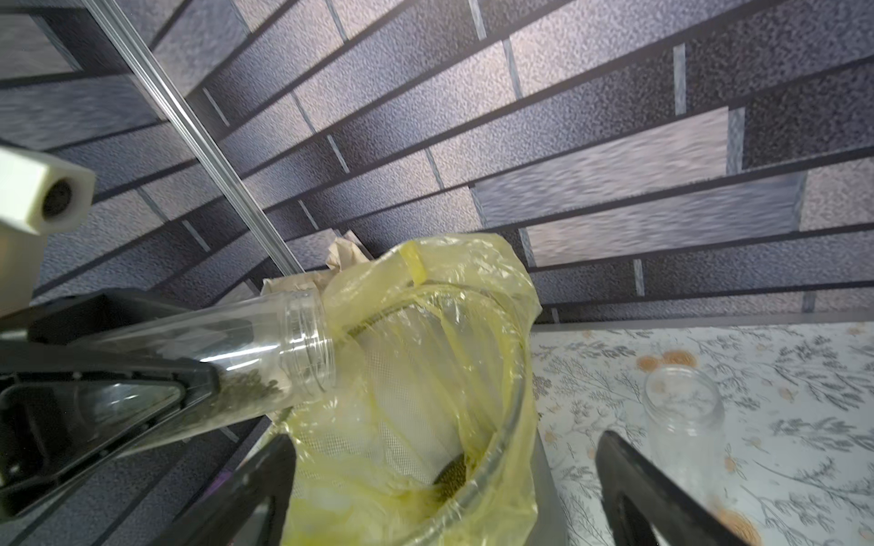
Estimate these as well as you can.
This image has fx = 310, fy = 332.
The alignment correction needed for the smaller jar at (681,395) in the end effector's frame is 199 mm to the right and 110 mm down.
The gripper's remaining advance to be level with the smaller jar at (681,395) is 126 mm.
